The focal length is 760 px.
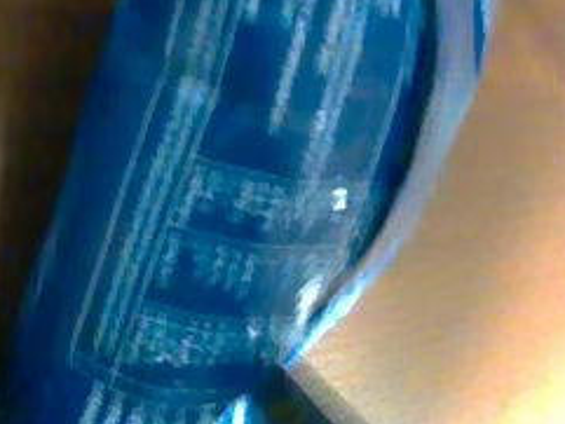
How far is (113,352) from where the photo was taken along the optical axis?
79mm

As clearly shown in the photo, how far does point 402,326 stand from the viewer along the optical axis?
17.0 centimetres

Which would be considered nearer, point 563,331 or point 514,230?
point 514,230

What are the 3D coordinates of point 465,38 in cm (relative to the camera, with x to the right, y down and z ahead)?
(2.1, -2.1, 9.5)

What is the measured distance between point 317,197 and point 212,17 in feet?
0.075

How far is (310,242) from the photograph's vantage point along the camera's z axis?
84mm

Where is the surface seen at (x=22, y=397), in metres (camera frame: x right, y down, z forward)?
(-0.028, 0.021, 0.082)

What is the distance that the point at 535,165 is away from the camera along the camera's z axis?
17.6 cm

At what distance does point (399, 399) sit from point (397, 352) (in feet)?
0.061

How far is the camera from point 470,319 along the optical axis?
0.194m

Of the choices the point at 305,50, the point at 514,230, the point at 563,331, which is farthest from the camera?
the point at 563,331

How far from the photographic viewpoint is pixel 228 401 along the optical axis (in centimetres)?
8.6

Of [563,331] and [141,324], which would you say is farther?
[563,331]

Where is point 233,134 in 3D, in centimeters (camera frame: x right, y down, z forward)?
(-0.5, -0.7, 7.3)

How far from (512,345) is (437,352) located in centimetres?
4.0

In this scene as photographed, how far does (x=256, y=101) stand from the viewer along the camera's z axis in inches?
2.85

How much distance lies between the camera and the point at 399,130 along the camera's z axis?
0.087m

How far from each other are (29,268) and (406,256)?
0.085 m

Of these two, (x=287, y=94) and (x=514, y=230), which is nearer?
(x=287, y=94)

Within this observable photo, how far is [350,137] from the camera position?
0.081m

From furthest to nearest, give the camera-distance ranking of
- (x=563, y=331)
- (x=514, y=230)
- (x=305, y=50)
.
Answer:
1. (x=563, y=331)
2. (x=514, y=230)
3. (x=305, y=50)

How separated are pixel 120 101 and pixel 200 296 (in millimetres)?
21
